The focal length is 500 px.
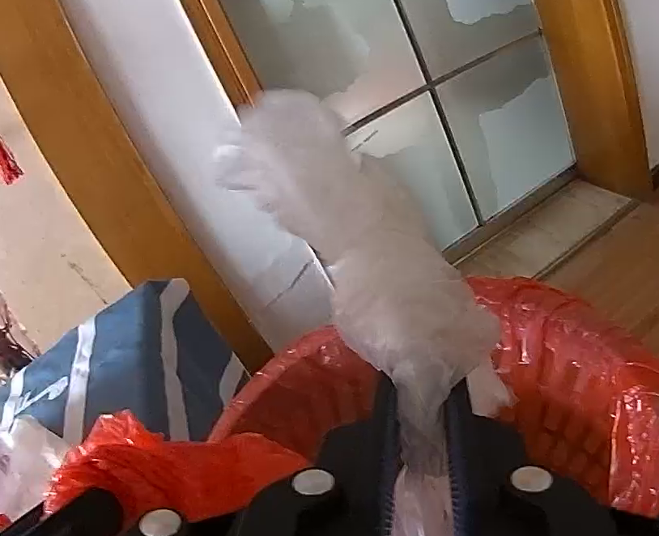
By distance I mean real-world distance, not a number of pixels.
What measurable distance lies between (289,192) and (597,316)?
196mm

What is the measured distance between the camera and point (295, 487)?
0.256 feet

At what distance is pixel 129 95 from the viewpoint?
0.835 meters

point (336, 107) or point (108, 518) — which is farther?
point (336, 107)

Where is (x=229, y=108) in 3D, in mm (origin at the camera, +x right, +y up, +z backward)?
(-197, 299, -906)

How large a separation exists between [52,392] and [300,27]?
1.030 meters

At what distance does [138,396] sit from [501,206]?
1.430 m

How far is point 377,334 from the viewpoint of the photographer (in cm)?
10.9

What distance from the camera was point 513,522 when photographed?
0.223 ft

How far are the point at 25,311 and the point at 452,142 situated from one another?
1225mm

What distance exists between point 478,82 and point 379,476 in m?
1.478

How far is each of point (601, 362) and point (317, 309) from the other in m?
0.922

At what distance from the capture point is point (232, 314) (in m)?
1.055

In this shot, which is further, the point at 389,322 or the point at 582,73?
the point at 582,73

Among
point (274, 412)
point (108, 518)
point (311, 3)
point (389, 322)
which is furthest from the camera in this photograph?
point (311, 3)

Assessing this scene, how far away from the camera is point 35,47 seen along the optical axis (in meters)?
0.721

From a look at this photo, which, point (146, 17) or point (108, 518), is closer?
point (108, 518)

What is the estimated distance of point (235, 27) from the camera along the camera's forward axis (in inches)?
43.68

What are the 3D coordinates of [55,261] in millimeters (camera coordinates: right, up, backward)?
(-557, 11, -899)

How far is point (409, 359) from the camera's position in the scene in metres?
0.103

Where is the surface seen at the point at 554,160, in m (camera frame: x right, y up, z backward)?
(0.768, 0.374, -1.570)

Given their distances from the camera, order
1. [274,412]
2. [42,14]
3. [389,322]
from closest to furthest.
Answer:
1. [389,322]
2. [274,412]
3. [42,14]

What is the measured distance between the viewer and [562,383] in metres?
0.277
